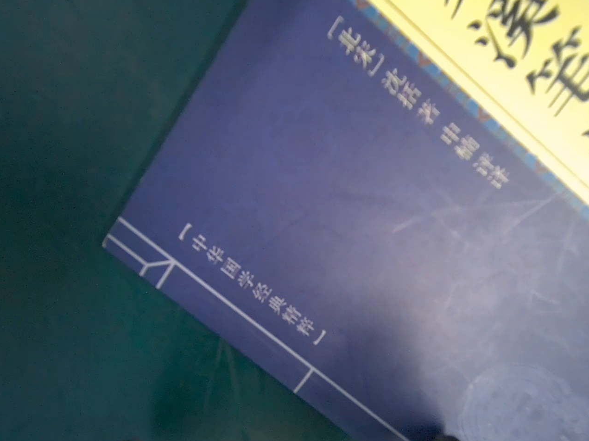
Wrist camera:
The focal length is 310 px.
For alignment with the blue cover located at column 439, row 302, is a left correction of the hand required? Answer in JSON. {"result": false}
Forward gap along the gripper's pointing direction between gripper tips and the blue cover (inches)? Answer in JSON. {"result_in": 0.5}
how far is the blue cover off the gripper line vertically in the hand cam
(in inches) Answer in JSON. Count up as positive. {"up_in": 1.4}
